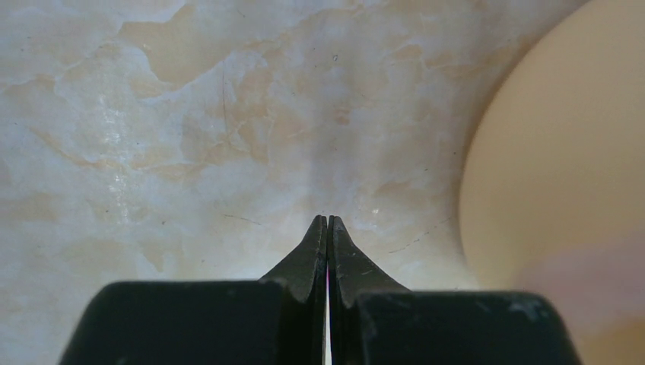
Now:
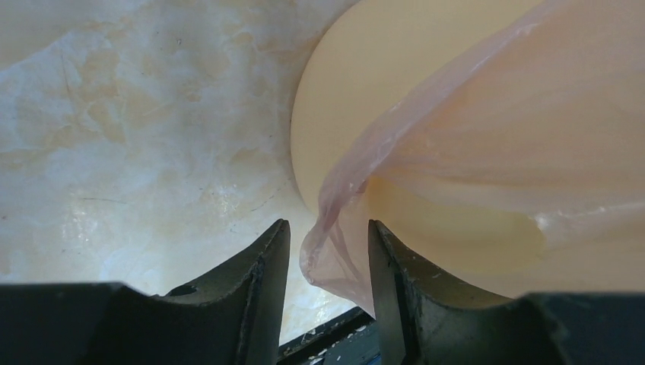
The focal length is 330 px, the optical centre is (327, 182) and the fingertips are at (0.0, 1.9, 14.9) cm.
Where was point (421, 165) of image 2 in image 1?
out of view
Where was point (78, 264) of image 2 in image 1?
[214, 274]
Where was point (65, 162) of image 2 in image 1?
[214, 178]
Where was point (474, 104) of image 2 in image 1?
out of view
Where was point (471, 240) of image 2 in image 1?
out of view
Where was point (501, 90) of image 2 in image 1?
out of view
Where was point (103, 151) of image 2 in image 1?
[247, 171]
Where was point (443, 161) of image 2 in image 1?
out of view
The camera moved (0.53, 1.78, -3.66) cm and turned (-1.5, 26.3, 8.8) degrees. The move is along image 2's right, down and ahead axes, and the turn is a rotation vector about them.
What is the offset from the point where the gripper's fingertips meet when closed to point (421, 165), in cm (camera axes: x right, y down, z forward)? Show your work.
Match in image 1: out of view, so can't triangulate
Depth ~ 18.2 cm
Right of the camera = (x - centre x) * depth / focal length = (421 - 327) * 18.2 / 330 = 5.2 cm
Down from the camera = (y - centre y) * depth / focal length = (165 - 182) * 18.2 / 330 = -0.9 cm
Offset = (right, down, depth) - fingertips = (5.2, -0.9, 18.2) - (0.0, 1.9, 14.9) = (5.2, -2.8, 3.3) cm
Between the fingers? no
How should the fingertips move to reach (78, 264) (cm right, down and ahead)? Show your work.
Match in image 1: (214, 274)
Lens distortion: small
Without the rotation = (214, 274) rotated by (1.5, -26.3, -8.8) degrees = (21, 328)
Disparity in y = 328 - 264 = 64 px
Pixels from centre = 328 - 182 = 146 px
Depth = (focal length * move down - pixels from centre * move ahead) / disparity = (330 * 1.78 - 146 * (-3.66)) / 64 = (587.4 - (-534.36)) / 64 = 1121.76 / 64 = 17.5 cm
Right of the camera ~ -13.4 cm
Down from the camera ~ 4.4 cm
Offset = (right, down, depth) - fingertips = (-13.4, 4.4, 17.5) - (0.0, 1.9, 14.9) = (-13.4, 2.5, 2.6) cm
Between the fingers? no
